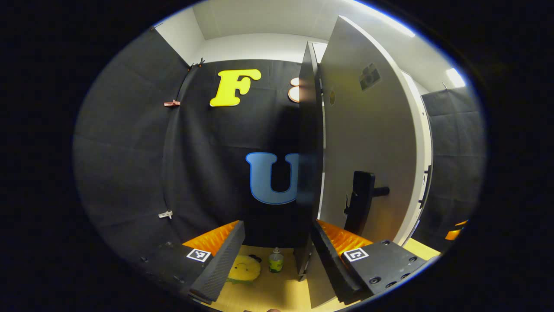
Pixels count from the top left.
please estimate depth for the point at (211, 165) Approximately 0.672 m
depth from camera for the point at (217, 65) Approximately 0.709 m
Find the distance between the point at (167, 115) and the camera. Approximately 0.574 m
How much distance separates the camera from the point at (203, 203)? Approximately 0.646 m
